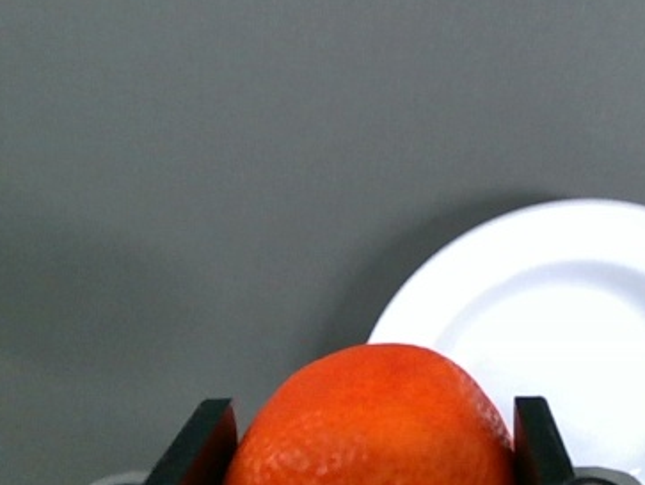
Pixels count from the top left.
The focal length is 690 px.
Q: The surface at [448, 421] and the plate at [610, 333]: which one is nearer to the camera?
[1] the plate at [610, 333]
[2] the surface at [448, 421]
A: 2
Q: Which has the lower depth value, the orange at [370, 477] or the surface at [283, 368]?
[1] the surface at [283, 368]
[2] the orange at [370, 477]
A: 2
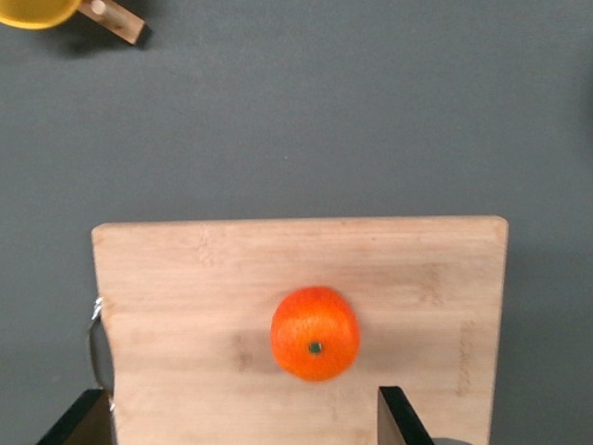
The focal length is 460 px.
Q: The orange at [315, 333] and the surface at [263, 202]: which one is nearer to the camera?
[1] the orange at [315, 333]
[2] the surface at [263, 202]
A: 1
